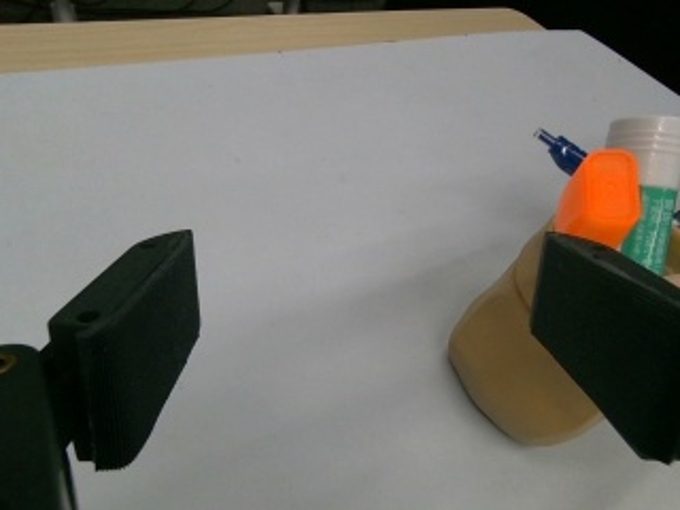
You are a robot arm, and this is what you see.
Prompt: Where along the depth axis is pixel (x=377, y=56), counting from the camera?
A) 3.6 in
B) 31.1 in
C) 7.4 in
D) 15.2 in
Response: D

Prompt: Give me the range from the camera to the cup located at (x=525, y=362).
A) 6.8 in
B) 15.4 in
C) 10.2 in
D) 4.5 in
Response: A

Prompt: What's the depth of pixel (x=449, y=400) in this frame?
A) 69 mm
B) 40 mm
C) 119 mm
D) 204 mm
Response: D

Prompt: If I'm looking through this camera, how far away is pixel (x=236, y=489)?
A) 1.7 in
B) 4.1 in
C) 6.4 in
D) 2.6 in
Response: C

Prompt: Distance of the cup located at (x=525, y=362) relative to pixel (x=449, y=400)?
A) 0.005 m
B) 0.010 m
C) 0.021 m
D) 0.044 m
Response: D

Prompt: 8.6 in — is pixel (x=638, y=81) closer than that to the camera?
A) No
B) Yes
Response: A

